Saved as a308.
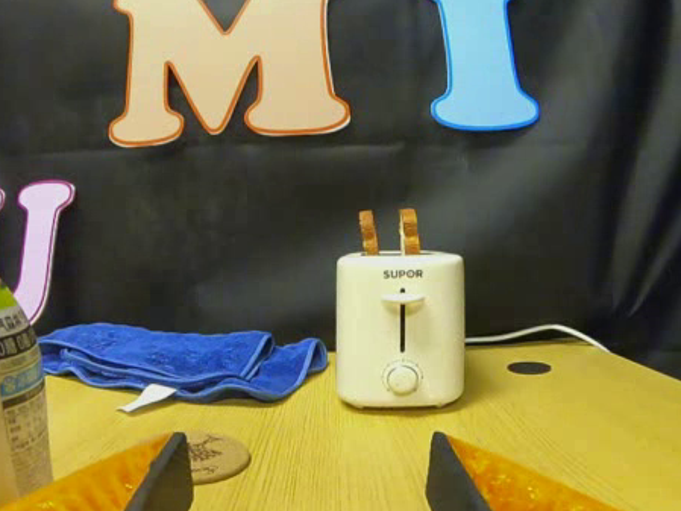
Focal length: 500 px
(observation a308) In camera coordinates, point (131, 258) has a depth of 0.726 meters.
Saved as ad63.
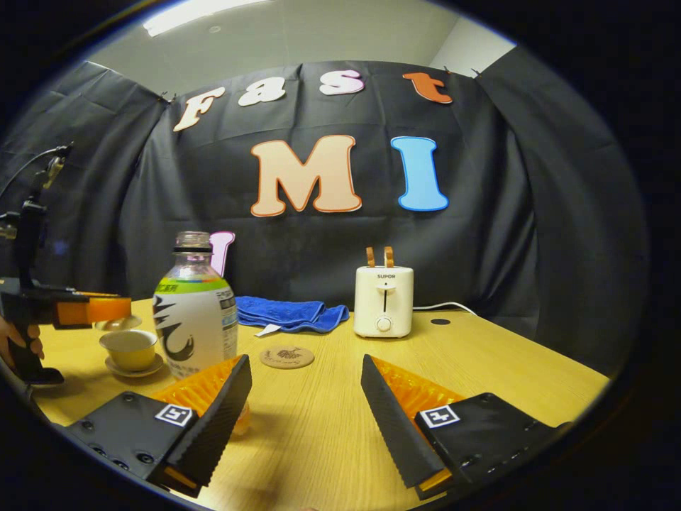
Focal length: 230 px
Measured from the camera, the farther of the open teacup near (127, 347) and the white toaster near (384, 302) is the white toaster.
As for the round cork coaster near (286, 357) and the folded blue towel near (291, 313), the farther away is the folded blue towel.
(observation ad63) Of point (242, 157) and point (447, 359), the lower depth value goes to point (447, 359).
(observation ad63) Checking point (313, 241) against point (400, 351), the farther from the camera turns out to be point (313, 241).
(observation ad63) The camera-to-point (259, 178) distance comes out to 0.752 meters.
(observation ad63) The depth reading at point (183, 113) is 0.766 meters.
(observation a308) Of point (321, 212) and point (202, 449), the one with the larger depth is point (321, 212).
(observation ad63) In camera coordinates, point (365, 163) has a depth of 0.723 meters.
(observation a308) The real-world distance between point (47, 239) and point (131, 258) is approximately 0.156 meters.
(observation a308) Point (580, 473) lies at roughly 0.300 meters from the camera.
